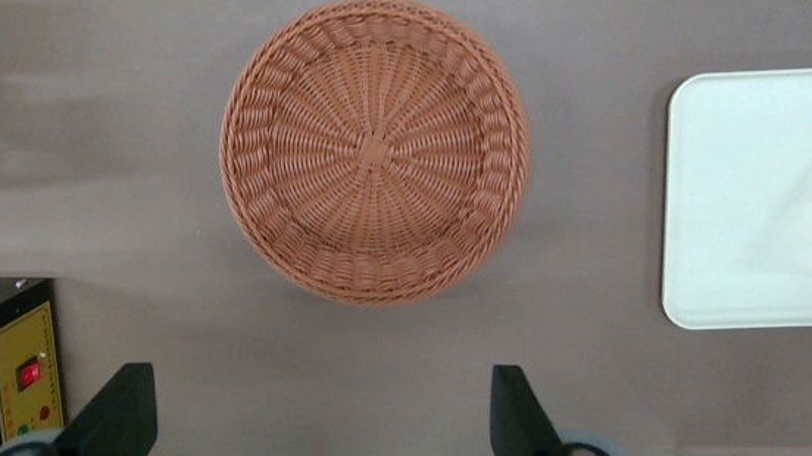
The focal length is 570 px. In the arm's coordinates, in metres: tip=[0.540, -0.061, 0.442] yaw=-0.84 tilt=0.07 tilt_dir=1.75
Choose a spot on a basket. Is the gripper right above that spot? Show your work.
Basket: pixel (374, 149)
Where the gripper would land: (381, 187)
Error right in the image ≈ -0.008 m
Error up in the image ≈ 0.039 m
Image right, in the arm's axes = (cos(yaw), sin(yaw)) = (cos(-0.84), sin(-0.84)) = (0.667, -0.745)
Image up, in the arm's axes = (-sin(yaw), cos(yaw)) = (0.745, 0.667)
Move = error right * image right + error up * image up = -0.008 * (0.667, -0.745) + 0.039 * (0.745, 0.667) = (0.024, 0.032) m
Target = tip + move = (0.540, -0.061) + (0.024, 0.032) = (0.564, -0.029) m
Length of the move = sqrt(0.024^2 + 0.032^2) = 0.040 m
Lined up (within 0.02 m)? 0.040 >= 0.02, so no
